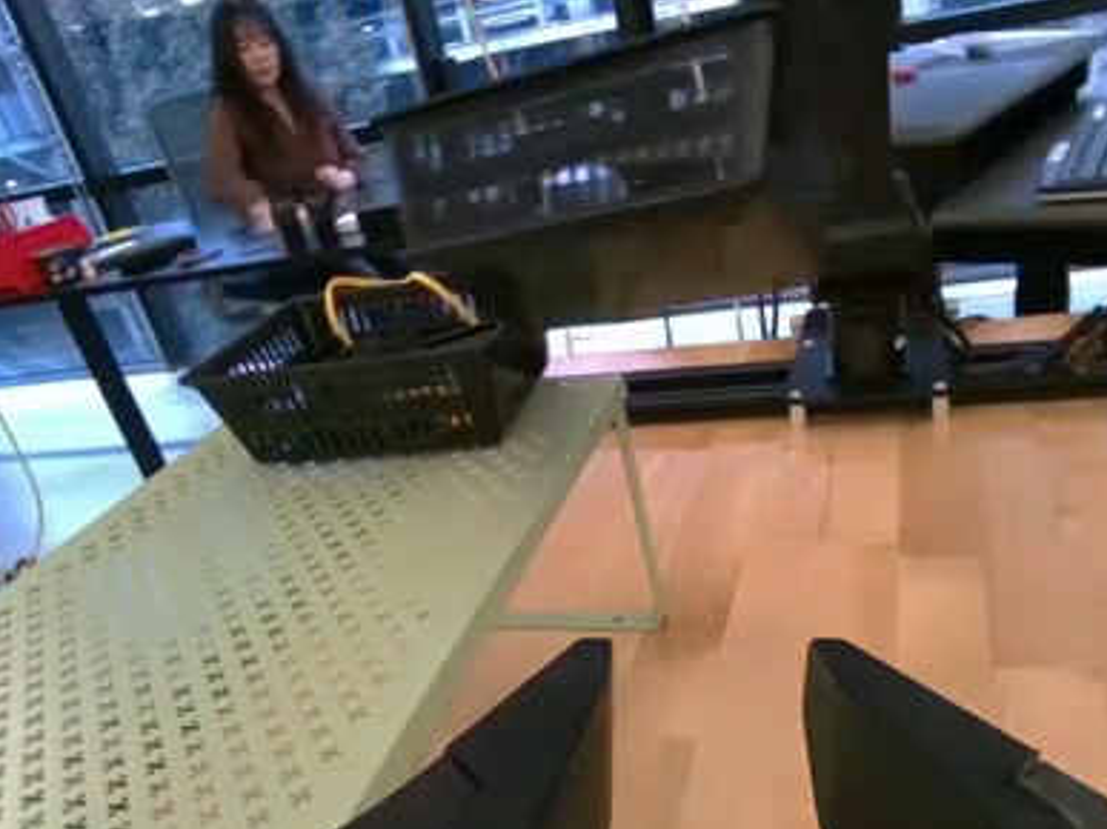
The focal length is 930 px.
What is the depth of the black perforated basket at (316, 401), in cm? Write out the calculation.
True span ≈ 15.7 cm
Edge pixels: (199, 391), (543, 352)
Span in the image = √((543 − 199)² + (391 − 352)²) = 346 px
Distance = focal length × true span ÷ span in the image = 930 × 15.7 ÷ 346 = 42.2 cm
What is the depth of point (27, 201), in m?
2.430
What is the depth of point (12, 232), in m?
2.301
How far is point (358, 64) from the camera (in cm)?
334.4
